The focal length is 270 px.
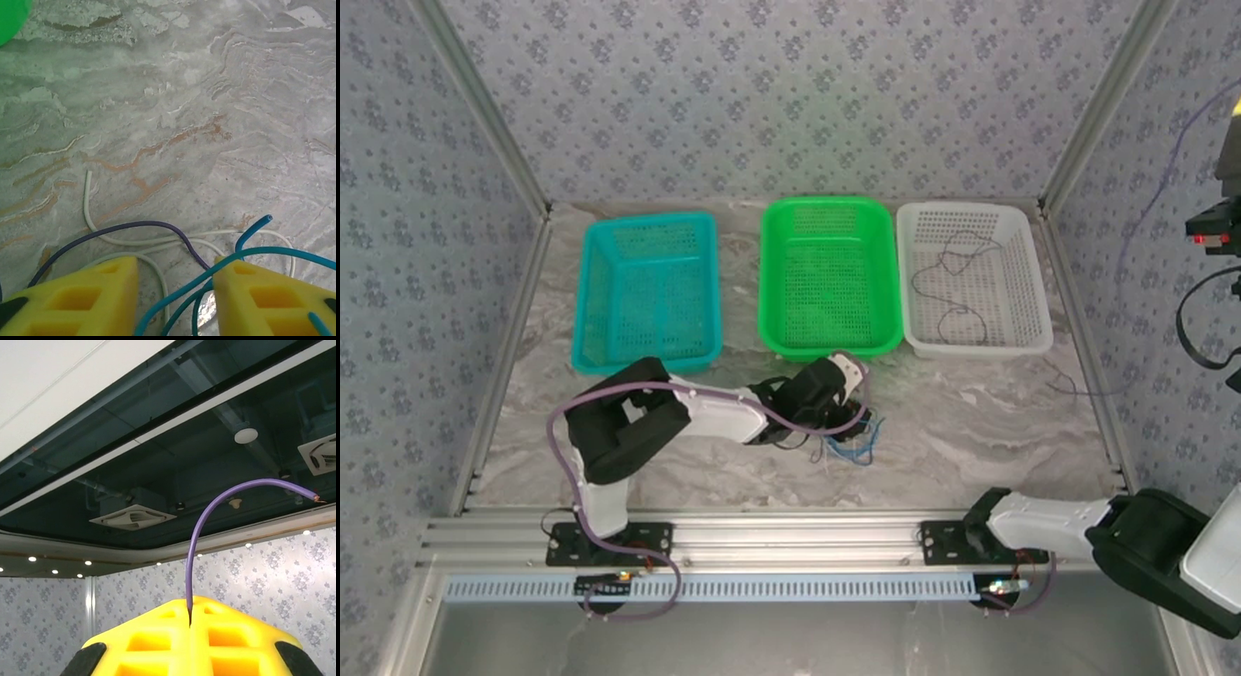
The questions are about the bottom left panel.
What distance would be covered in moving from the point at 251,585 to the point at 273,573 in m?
0.071

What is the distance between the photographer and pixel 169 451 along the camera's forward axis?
3.256 meters

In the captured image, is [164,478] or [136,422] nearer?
[136,422]

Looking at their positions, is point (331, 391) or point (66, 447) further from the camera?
point (66, 447)

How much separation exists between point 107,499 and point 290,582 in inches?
132.59

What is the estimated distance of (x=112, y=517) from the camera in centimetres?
384.8

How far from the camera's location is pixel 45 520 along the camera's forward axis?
166.16 inches

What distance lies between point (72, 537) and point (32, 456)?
2.005 meters

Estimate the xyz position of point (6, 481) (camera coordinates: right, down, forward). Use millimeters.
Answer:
(-2079, -348, 3653)

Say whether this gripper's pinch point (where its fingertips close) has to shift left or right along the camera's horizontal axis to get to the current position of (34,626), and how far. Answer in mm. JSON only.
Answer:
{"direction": "left", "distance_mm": 438}

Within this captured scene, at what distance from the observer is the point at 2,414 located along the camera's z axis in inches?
70.02

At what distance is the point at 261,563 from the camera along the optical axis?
750 mm

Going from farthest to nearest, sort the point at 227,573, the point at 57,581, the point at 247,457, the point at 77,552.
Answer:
the point at 77,552
the point at 247,457
the point at 57,581
the point at 227,573

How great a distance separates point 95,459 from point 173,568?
5.238ft

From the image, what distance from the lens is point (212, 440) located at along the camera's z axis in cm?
312.2

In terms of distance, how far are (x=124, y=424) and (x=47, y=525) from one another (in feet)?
8.236

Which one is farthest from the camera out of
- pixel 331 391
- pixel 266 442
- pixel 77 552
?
pixel 77 552

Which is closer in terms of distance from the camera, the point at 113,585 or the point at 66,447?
the point at 113,585

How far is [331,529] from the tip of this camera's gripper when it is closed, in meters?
0.703

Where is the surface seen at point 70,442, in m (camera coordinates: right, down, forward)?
(-0.947, -0.638, 2.724)

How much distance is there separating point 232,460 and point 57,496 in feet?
7.899

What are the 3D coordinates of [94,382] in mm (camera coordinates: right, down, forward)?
(-430, -742, 1638)

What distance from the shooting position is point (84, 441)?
2.720m

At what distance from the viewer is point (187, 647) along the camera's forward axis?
0.202ft

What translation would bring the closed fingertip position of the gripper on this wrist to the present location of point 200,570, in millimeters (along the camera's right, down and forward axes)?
(94, 160, 766)

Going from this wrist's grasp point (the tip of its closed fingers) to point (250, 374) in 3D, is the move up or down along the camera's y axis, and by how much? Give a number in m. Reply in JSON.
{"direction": "up", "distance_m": 0.858}

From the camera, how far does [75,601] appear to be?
1.048 m
